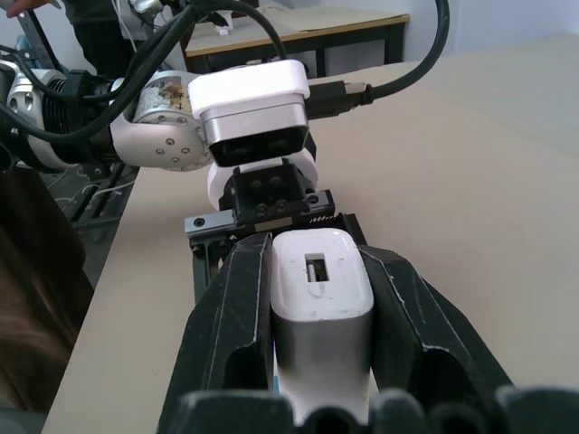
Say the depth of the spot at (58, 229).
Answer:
79.8 centimeters.
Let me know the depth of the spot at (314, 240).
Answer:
9.2 centimeters.
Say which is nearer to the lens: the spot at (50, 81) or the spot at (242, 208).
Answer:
The spot at (242, 208).
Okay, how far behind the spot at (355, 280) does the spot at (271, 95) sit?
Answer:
5.7 centimeters.
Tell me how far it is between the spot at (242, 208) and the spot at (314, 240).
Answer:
9.0 centimeters.
